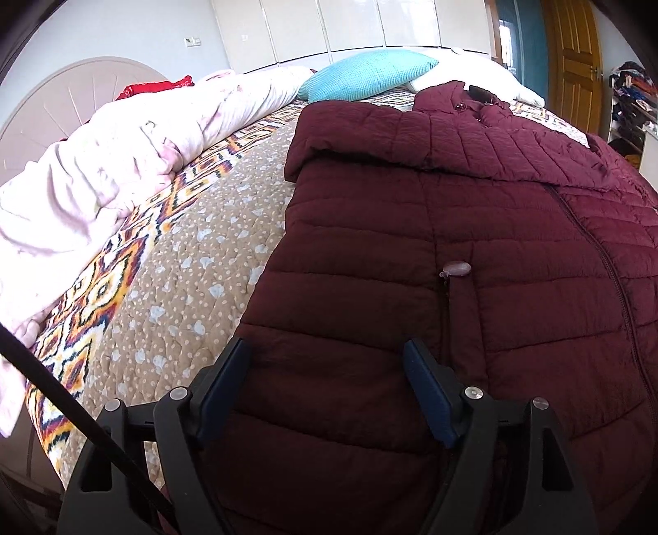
The estimated depth of the turquoise pillow located at (x=365, y=74) from the camera is 21.7 inches.
Measured in 3D, the distance from the spot at pixel (x=447, y=396) to the spot at pixel (x=302, y=177) is 8.2 inches.
The additional distance from the camera to the maroon quilted puffer jacket located at (x=472, y=214), beyond the spot at pixel (x=296, y=300), is 1.1 inches.
